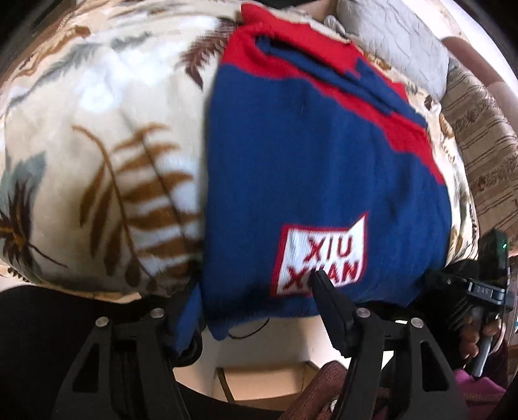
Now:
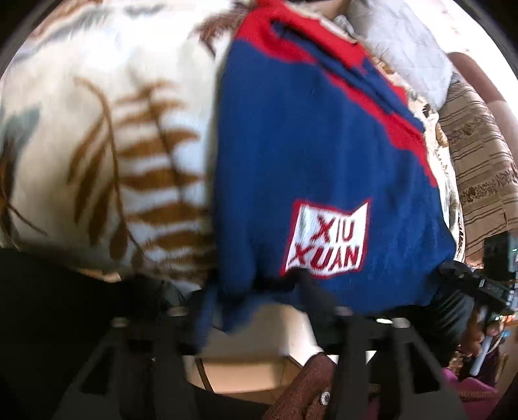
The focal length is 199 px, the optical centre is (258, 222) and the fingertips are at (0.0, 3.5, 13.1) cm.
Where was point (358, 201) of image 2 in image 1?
[355, 215]
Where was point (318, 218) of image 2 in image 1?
[309, 239]
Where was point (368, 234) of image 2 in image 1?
[368, 247]
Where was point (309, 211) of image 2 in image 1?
[299, 234]
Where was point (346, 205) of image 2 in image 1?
[341, 221]
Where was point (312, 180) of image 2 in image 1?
[303, 202]
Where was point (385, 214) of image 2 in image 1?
[385, 225]
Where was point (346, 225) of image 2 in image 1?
[343, 241]
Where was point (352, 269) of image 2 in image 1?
[351, 283]
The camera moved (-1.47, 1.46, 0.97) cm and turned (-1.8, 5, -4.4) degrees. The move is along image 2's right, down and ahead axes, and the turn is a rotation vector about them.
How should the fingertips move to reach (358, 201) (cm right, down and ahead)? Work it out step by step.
In image 1: (355, 215)
Lens distortion: too large to triangulate
Depth ≈ 14.2 cm
Right of the camera ≈ 8.0 cm
Down from the camera ≈ -1.7 cm
Offset = (right, down, depth) − fingertips = (8.0, -1.7, 14.2) − (0.0, 3.5, 13.1) = (8.0, -5.2, 1.1) cm
If I closed now, would that point be between the fingertips? no
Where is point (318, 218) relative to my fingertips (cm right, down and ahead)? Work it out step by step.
In image 1: (309, 239)
Lens distortion: small
With the camera's turn undone = (309, 239) rotated by (1.8, -5, 4.4) degrees = (290, 236)
Shift in x = 290 − 318 = -28 px
Pixels from centre = 290 − 258 = 32 px
Depth = (focal length × move right − pixels from centre × move ahead) / shift = (199 × (-1.47) − 32 × 0.97) / (-28) = (-292.53 − 31.04) / (-28) = -323.57 / (-28) = 11.6 cm
Right of the camera ≈ 3.7 cm
Down from the camera ≈ -0.3 cm
Offset = (right, down, depth) − fingertips = (3.7, -0.3, 11.6) − (0.0, 3.5, 13.1) = (3.7, -3.8, -1.5) cm
If I closed now, would that point be between the fingertips? no
